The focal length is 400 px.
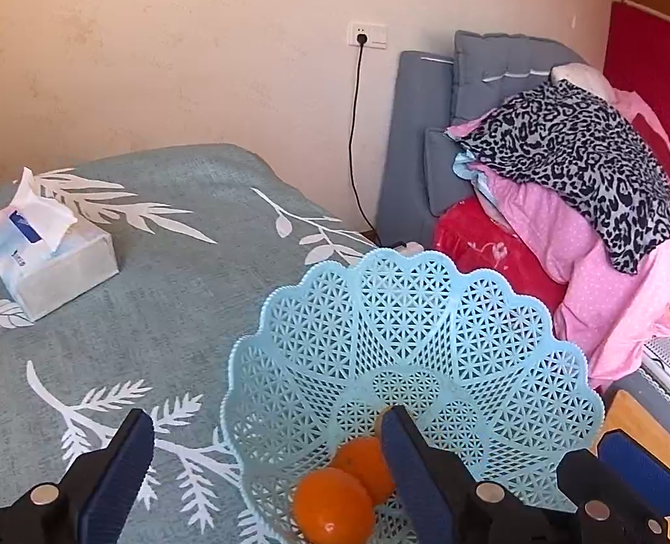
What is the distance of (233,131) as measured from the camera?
3.785 feet

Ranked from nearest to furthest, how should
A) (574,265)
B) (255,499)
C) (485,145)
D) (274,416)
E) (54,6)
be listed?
1. (255,499)
2. (274,416)
3. (54,6)
4. (574,265)
5. (485,145)

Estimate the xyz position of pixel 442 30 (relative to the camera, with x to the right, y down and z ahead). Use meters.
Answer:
(0.481, -1.000, 1.403)

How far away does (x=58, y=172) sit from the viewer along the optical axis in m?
0.390

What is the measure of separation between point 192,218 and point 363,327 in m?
0.224

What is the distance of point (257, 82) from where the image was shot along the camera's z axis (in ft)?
3.646

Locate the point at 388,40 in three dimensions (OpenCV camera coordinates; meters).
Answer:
(0.231, -0.854, 1.298)

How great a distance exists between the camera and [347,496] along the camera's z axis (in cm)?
14.8

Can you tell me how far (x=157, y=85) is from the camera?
934 mm

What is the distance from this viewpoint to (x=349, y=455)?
18.5cm

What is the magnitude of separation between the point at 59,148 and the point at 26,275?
2.819ft

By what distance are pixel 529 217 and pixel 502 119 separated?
1.330 ft

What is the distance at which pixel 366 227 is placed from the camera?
1740mm

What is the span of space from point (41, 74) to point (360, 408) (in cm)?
105.4

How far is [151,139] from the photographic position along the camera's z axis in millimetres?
1002

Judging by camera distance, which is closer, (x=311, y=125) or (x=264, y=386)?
(x=264, y=386)

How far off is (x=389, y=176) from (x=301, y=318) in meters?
1.433

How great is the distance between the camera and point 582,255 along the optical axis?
1.020 metres

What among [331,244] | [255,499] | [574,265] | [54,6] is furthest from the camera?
[574,265]

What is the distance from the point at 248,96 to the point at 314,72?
248mm

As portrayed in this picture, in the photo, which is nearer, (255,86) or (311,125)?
(255,86)

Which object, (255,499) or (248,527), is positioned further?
(248,527)

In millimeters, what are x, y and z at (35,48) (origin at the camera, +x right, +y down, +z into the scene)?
(-695, -588, 664)
